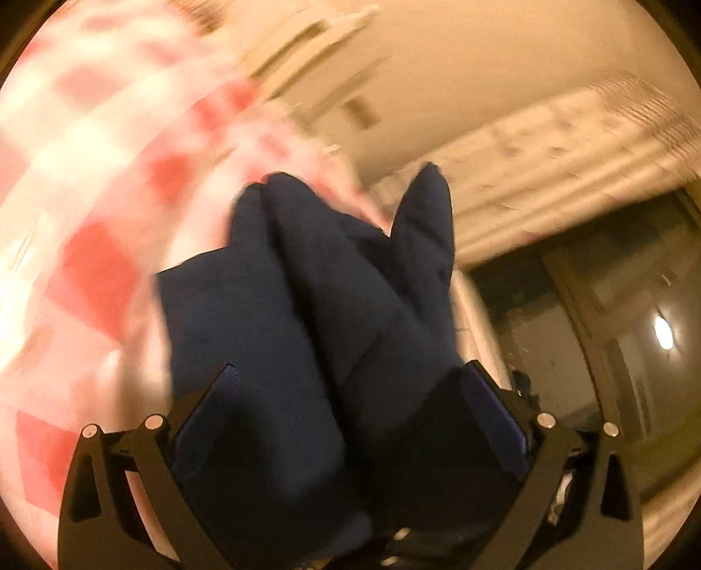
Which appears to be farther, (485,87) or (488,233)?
(485,87)

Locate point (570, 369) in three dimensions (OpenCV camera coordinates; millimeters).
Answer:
(1101, 397, 970)

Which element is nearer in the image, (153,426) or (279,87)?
(153,426)

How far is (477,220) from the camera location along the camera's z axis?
86.9 centimetres

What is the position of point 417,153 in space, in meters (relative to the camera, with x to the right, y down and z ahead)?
(0.363, -0.714, 1.269)

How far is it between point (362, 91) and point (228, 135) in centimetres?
99.1

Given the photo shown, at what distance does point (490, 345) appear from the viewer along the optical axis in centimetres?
86.8

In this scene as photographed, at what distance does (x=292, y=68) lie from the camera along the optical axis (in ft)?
2.587

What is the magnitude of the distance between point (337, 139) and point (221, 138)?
3.479 ft

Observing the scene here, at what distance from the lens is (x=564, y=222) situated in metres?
0.702

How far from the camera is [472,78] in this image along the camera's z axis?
89.7 centimetres

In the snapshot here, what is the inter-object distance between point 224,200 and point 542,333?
1.451 meters

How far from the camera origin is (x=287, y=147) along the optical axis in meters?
0.410

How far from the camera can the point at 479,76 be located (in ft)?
2.884

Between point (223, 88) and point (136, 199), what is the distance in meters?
0.238

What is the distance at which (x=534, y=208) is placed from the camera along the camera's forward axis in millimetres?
736

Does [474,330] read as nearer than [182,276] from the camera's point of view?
No
